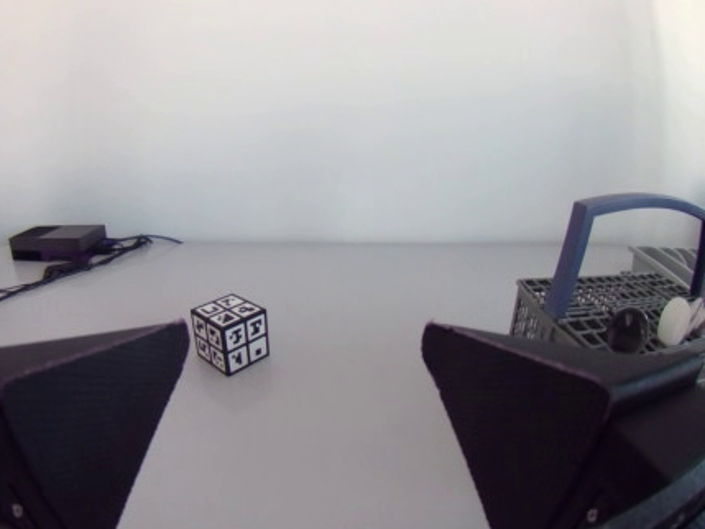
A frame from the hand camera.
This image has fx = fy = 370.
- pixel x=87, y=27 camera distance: 0.59 m.
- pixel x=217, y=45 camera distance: 0.65 m.
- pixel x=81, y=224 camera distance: 0.76 m.
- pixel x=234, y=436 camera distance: 0.29 m.
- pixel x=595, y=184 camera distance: 0.81 m.
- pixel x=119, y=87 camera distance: 0.66 m.
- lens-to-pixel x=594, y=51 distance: 0.69 m.
